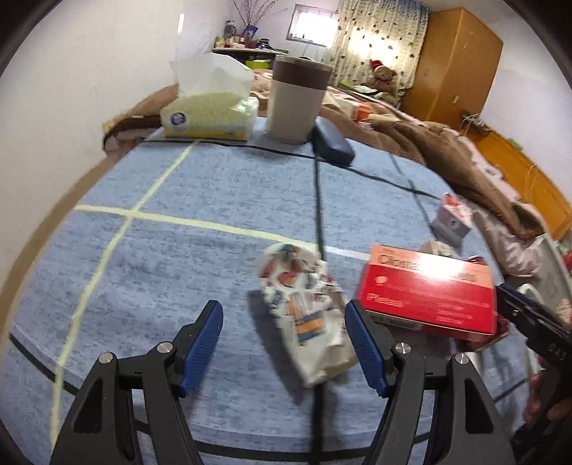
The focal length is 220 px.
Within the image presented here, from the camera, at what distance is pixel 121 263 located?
0.131 meters

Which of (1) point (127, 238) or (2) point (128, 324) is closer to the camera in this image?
(2) point (128, 324)

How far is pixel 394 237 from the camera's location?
0.208 metres

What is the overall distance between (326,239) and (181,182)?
0.153m

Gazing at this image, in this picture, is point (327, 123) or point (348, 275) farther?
point (327, 123)

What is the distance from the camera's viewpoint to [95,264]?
0.124 metres

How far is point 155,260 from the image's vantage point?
0.460 feet

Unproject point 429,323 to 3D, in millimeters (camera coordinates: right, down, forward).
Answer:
(94, 49, 112)

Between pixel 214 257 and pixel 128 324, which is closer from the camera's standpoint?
pixel 128 324

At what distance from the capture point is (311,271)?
4.93 inches

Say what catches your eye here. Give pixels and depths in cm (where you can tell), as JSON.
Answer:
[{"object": "crumpled printed wrapper", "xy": [307, 315], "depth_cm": 11.4}, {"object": "brown-and-beige tumbler", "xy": [297, 97], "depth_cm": 24.9}, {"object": "tissue box", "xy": [209, 111], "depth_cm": 24.5}, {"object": "dark glasses case", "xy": [334, 141]}, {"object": "red tablet box", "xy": [429, 293], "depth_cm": 12.5}]

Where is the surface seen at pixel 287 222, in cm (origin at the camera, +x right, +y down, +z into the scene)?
(0.4, -2.1, 19.0)

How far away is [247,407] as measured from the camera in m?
0.095

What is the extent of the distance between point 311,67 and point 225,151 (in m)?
0.163

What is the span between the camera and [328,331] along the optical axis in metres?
0.108

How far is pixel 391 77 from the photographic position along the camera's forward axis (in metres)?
1.662

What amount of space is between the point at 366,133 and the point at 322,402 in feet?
1.957

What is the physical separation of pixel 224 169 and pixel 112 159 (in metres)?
0.578
